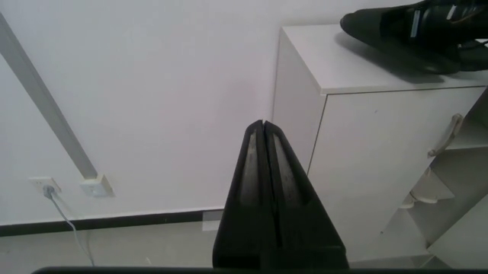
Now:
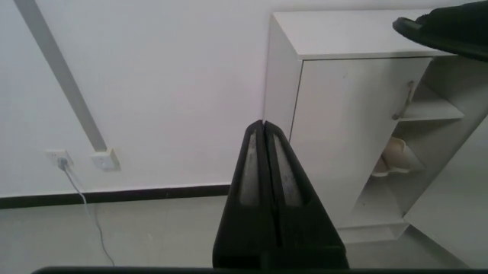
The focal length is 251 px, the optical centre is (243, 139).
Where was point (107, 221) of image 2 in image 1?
[99, 250]
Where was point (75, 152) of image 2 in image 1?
[62, 179]
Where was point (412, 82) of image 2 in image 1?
[459, 115]
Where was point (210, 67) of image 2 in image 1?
[210, 87]
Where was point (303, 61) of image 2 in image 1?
[328, 95]
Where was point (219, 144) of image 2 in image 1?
[222, 168]
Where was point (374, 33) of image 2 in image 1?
hidden
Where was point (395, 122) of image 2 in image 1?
[431, 157]
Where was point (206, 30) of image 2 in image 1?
[205, 46]
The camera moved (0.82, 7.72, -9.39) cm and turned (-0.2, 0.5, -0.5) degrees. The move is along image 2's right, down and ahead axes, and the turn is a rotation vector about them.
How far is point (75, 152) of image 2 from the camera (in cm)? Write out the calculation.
Same point in image 1: (62, 179)
Lens distortion: small
Corrected for the turn = (62, 179) rotated by (0.2, -0.5, 0.5) degrees = (58, 177)
Parallax in y = 177 - 152 = 25 px
Pixels from centre = 177 - 139 = 38 px
Depth = (focal length × move down - pixels from centre × move ahead) / parallax = (251 × 7.72 - 38 × (-9.39)) / 25 = (1937.72 - (-356.82)) / 25 = 2294.54 / 25 = 91.8 cm
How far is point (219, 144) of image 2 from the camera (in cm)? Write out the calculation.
Same point in image 1: (222, 168)
Lens distortion: small
Corrected for the turn = (222, 168) rotated by (0.2, -0.5, 0.5) degrees = (220, 167)
Parallax in y = 167 - 144 = 23 px
Pixels from centre = 167 - 139 = 28 px
Depth = (focal length × move down - pixels from centre × move ahead) / parallax = (251 × 7.72 - 28 × (-9.39)) / 23 = (1937.72 - (-262.92)) / 23 = 2200.64 / 23 = 95.7 cm
